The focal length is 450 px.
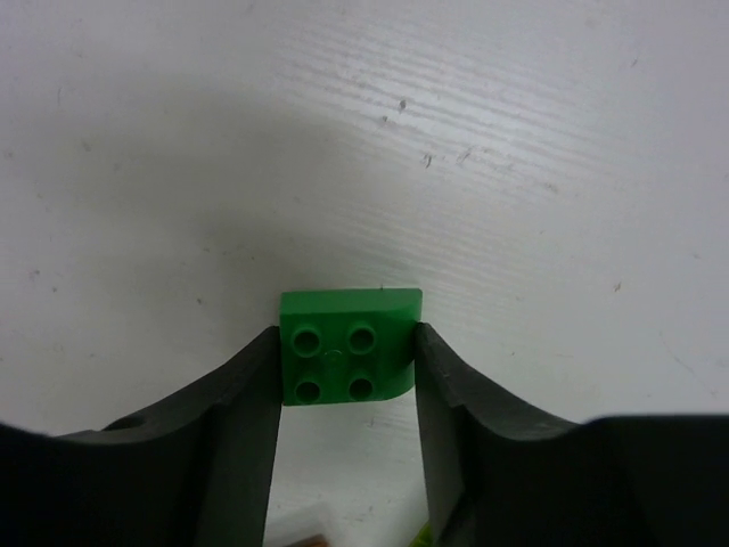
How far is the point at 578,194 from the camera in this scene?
151 millimetres

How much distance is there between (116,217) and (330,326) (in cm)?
7.4

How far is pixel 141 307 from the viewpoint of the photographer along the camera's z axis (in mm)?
146

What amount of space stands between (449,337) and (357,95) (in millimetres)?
87

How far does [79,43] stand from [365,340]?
0.116m

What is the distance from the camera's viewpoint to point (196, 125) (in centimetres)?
13.2

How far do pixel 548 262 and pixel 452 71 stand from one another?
0.072 metres

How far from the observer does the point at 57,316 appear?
0.144 metres

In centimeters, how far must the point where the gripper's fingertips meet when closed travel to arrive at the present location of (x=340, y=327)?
1.4

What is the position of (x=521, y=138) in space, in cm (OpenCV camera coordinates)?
(4.9, -4.4, 14.3)

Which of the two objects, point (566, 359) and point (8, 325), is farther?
point (566, 359)

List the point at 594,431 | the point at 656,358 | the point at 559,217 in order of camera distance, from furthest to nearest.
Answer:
the point at 656,358
the point at 559,217
the point at 594,431

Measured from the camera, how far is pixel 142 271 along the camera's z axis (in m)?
0.143

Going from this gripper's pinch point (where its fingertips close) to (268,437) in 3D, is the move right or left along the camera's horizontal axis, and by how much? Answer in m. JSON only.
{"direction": "left", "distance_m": 0.020}

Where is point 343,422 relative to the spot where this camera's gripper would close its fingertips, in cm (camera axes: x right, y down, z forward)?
(-0.3, 3.5, 1.8)

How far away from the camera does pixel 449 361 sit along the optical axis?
0.107 m

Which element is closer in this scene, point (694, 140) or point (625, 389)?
point (694, 140)

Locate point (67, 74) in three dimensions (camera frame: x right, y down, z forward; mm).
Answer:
(-84, -57, 125)

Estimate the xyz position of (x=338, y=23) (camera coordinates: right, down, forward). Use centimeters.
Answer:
(-0.8, -7.3, 12.8)

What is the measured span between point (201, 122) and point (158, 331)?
0.069 m

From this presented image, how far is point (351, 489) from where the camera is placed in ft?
0.579

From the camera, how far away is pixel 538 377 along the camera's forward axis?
17.0 centimetres

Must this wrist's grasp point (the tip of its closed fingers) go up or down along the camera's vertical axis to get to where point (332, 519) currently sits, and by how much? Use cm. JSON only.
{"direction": "down", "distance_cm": 7.8}

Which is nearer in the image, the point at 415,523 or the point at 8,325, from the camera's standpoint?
the point at 8,325

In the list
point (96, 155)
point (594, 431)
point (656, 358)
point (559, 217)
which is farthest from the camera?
point (656, 358)

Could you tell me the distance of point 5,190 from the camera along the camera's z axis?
13.2cm

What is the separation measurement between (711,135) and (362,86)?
0.389ft
